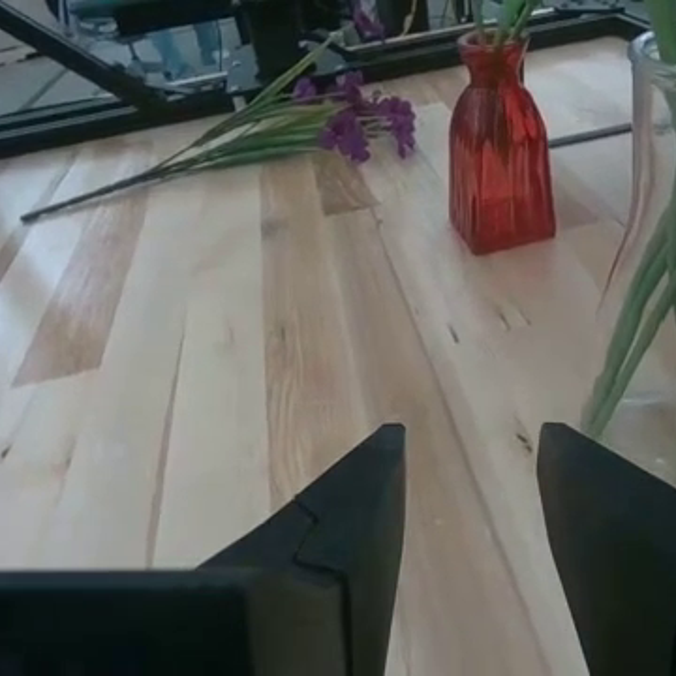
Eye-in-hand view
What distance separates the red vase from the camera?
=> around 13.6in
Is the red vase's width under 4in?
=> yep
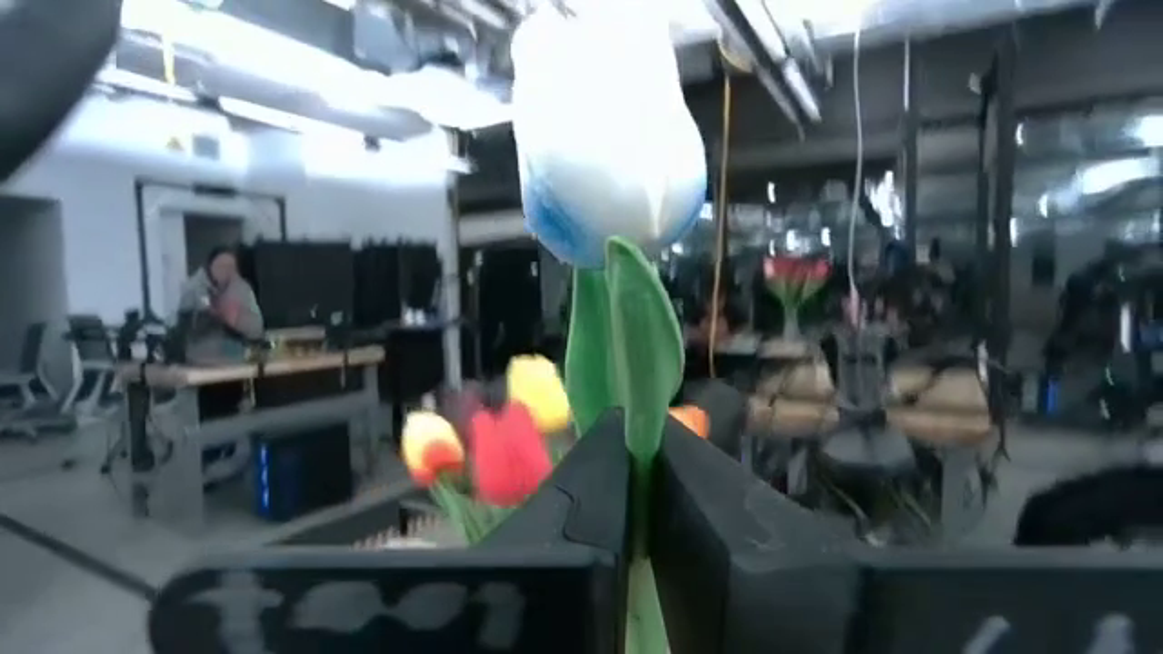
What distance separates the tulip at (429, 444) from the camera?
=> around 13.6in
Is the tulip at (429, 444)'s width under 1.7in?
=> yep
